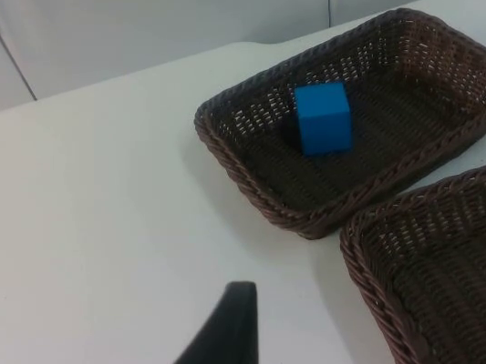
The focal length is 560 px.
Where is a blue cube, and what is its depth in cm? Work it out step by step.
Position in the image: (323, 117)
Opposite edges: (319, 84), (329, 153)
Span in the image = √((329 - 319)² + (153 - 84)²) = 70 px
Physical span ≈ 7.0 cm
Depth = focal length × physical span / span in the image = 560 × 7.0 / 70 = 56.0 cm
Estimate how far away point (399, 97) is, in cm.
60.8
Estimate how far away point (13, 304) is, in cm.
50.7
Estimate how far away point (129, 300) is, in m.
0.497
